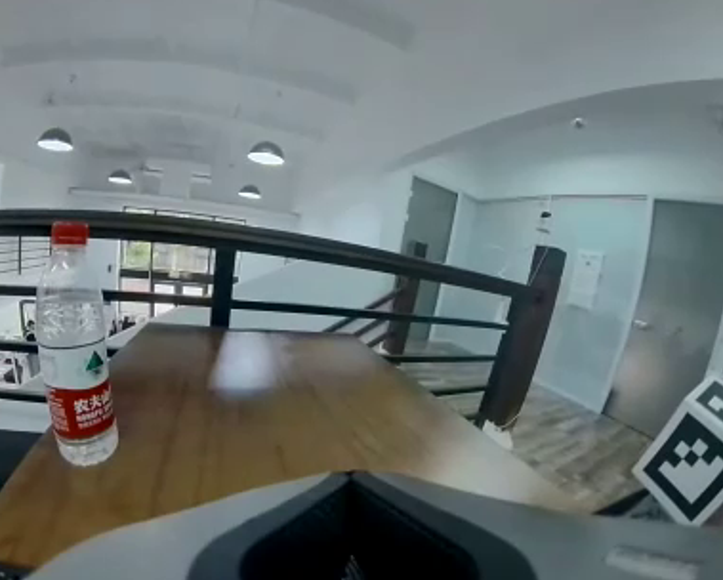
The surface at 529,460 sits 1.5 metres from the camera.
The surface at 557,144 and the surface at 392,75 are 2.1 metres apart.
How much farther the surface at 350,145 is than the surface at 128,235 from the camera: 3.3 metres.
